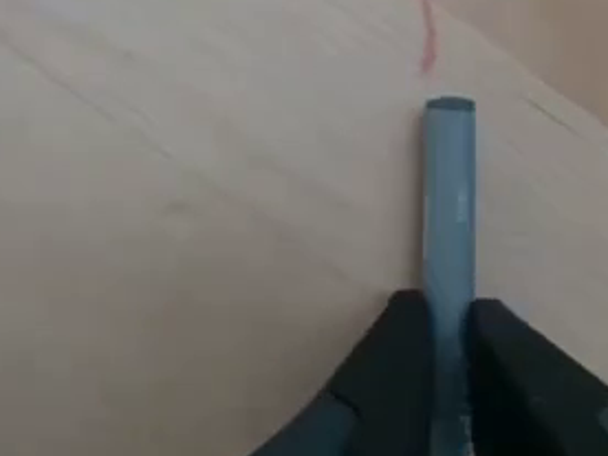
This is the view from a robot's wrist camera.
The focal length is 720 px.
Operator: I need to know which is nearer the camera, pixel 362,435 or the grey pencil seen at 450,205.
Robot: pixel 362,435
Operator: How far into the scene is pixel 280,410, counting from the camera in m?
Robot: 0.10 m
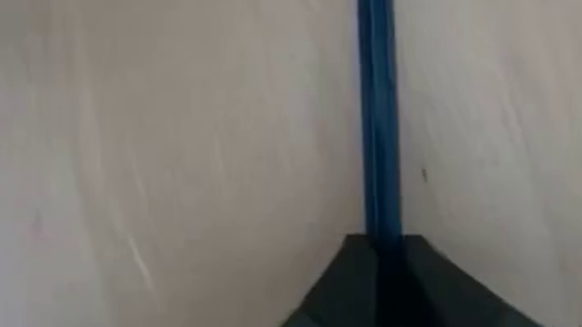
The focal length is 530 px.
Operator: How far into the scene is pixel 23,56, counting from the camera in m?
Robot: 0.09 m
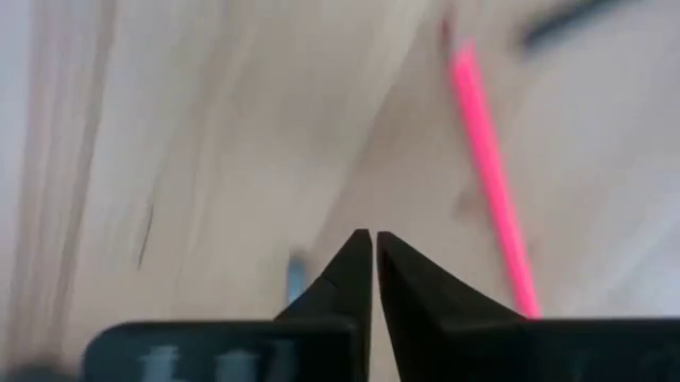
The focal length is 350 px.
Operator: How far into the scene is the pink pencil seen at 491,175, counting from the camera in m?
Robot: 0.14 m
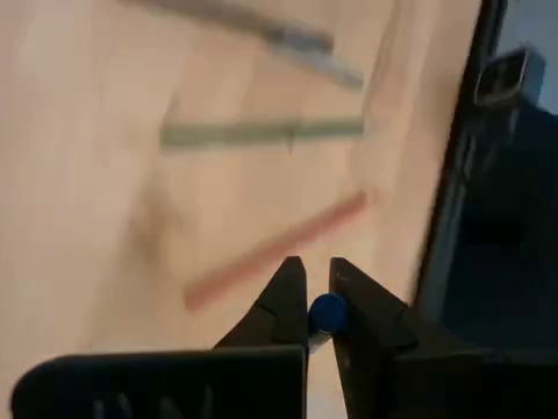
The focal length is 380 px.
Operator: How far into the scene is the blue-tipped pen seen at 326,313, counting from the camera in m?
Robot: 0.09 m
